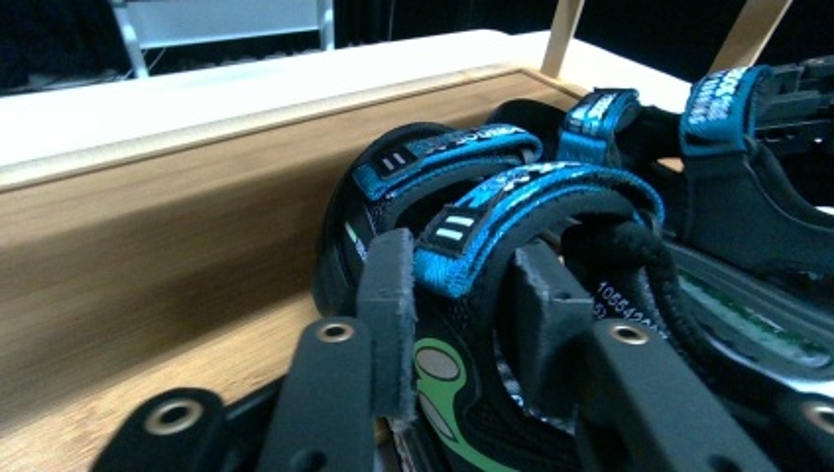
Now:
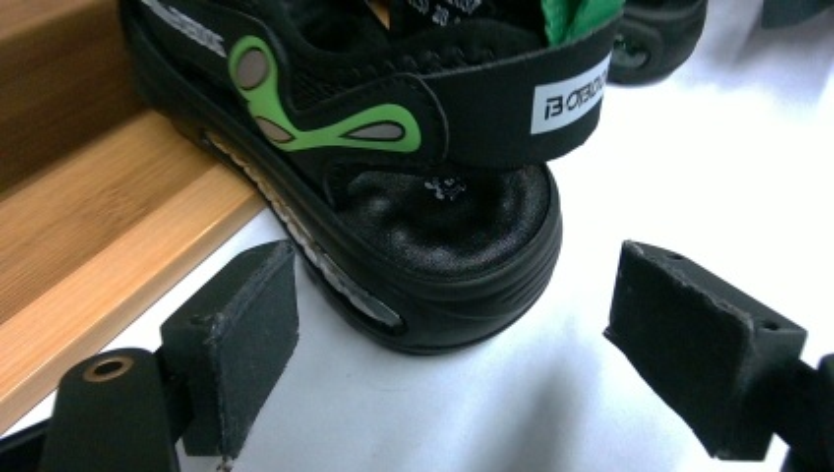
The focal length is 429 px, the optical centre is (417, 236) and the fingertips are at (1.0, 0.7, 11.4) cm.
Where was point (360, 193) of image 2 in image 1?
out of view
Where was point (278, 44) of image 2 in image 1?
[476, 376]
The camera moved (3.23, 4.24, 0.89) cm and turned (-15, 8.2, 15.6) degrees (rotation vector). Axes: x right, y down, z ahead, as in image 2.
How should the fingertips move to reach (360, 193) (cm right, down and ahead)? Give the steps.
Match in image 1: out of view, so can't triangulate
Depth by eye ≈ 11.4 cm
Right of the camera = (x - centre x) · depth / focal length = (360 - 417) · 11.4 / 429 = -1.5 cm
Down from the camera = (y - centre y) · depth / focal length = (193 - 236) · 11.4 / 429 = -1.1 cm
From the fingertips = (right, down, depth) - fingertips = (-1.5, -1.1, 11.4) - (1.0, 0.7, 11.4) = (-2.5, -1.8, 0.0) cm
Between the fingers? maybe
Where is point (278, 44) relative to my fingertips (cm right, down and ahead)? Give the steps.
Match in image 1: (476, 376)
Lens distortion: small
With the camera's turn undone = (476, 376) rotated by (15, -8.2, -15.6) degrees = (432, 248)
Parallax in y = 248 - 44 = 204 px
Pixels from centre = 248 - 236 = 12 px
Depth = (focal length · move down - pixels from centre · move ahead) / parallax = (429 · 4.24 - 12 · 0.89) / 204 = (1818.96 - 10.68) / 204 = 1808.28 / 204 = 8.9 cm
Right of the camera = (x - centre x) · depth / focal length = (278 - 417) · 8.9 / 429 = -2.9 cm
Down from the camera = (y - centre y) · depth / focal length = (44 - 236) · 8.9 / 429 = -4.0 cm
From the fingertips = (right, down, depth) - fingertips = (-2.9, -4.0, 8.9) - (1.0, 0.7, 11.4) = (-3.9, -4.7, -2.5) cm
Between the fingers? no
